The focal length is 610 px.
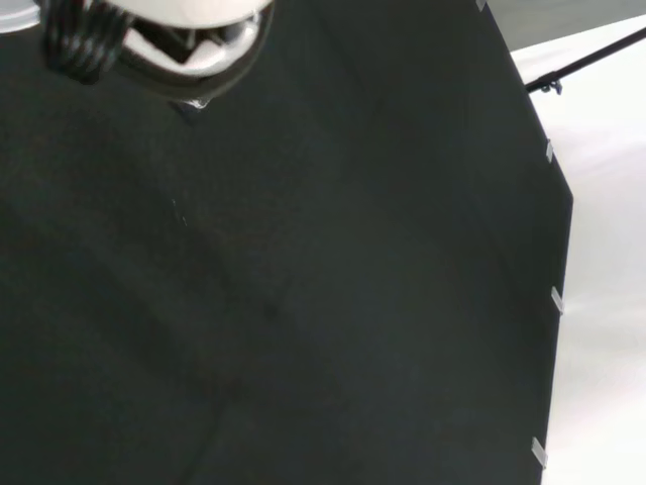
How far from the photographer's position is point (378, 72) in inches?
24.64

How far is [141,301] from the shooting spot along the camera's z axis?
1.184 ft

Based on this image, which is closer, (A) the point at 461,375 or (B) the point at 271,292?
(B) the point at 271,292

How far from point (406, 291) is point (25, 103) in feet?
1.247

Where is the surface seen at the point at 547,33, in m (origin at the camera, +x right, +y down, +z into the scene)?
(0.396, -0.375, 1.112)

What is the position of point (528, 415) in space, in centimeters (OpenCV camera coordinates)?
(25.4, 21.7, 78.1)

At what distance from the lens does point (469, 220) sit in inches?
29.23

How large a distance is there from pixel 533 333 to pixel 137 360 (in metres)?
0.627

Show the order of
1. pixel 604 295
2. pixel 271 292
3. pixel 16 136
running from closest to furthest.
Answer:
pixel 16 136 < pixel 271 292 < pixel 604 295

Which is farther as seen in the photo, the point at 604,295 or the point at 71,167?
the point at 604,295

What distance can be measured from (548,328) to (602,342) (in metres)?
0.071

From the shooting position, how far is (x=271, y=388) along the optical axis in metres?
0.432

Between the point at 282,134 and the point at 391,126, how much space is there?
0.175m

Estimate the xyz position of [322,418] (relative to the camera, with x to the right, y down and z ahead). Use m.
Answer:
(-0.002, 0.134, 0.470)

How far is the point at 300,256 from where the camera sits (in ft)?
1.577

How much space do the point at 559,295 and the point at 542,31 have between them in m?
0.487

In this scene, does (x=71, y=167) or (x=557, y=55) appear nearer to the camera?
(x=71, y=167)

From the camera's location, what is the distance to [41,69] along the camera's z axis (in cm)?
33.7

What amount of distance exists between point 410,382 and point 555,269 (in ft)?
1.572

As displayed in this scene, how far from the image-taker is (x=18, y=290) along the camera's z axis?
30.7 centimetres

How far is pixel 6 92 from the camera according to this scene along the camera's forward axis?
1.046ft

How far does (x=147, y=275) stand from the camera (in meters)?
0.367

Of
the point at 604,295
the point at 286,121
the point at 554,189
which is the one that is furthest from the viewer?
the point at 554,189
